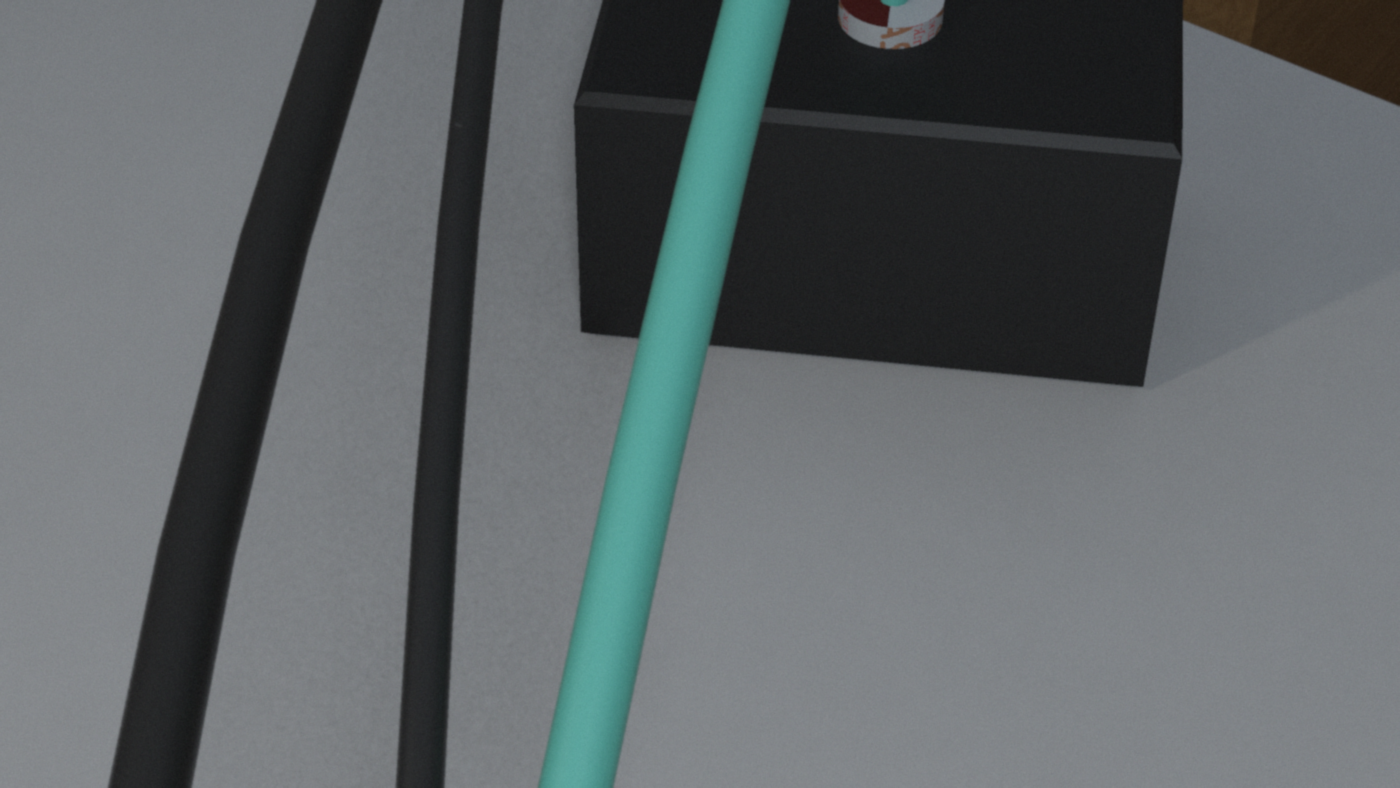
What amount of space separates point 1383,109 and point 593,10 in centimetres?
18.6

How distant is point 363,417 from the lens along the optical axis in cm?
53.1

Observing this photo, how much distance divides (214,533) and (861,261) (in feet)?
1.041

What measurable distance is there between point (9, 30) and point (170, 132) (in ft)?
0.190

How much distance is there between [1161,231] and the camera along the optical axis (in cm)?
50.8

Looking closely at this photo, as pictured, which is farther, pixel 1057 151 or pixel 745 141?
pixel 1057 151

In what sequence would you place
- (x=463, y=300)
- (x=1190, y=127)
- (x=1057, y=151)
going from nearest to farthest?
1. (x=463, y=300)
2. (x=1057, y=151)
3. (x=1190, y=127)

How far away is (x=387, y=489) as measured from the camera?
20.34 inches

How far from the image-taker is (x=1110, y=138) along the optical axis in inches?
19.56

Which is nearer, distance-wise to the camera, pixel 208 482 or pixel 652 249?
pixel 208 482

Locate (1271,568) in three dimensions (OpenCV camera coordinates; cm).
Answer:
(10.9, 3.3, 50.3)

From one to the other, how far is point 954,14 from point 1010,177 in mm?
41

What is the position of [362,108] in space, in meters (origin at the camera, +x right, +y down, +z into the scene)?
(-0.077, -0.065, 0.604)

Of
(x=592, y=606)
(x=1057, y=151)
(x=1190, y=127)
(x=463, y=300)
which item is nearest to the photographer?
(x=592, y=606)

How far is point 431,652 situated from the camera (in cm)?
20.9

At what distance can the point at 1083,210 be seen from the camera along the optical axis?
0.507 metres

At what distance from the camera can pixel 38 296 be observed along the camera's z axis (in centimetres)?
55.6

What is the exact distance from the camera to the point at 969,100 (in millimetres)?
505

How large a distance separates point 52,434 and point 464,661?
0.340 feet

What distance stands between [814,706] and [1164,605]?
71mm

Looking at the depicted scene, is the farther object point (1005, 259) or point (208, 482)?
point (1005, 259)

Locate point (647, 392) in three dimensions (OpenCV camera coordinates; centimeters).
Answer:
(-0.4, 0.0, 21.6)

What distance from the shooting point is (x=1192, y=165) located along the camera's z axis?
59.1 cm
